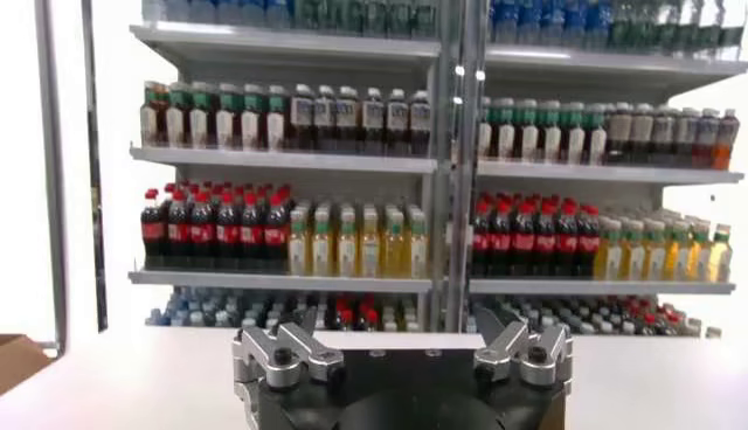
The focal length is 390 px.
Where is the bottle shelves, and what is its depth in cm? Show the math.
Location: (397, 164)
Edges: (129, 153), (434, 167)
Apparent span = √((434 - 129)² + (167 - 153)²) = 305 px
Physical span ≈ 88.1 cm
Depth = focal length × physical span / apparent span = 390 × 88.1 / 305 = 112.7 cm
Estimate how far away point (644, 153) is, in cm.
120.9
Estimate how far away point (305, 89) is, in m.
1.146
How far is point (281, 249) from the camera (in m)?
1.140
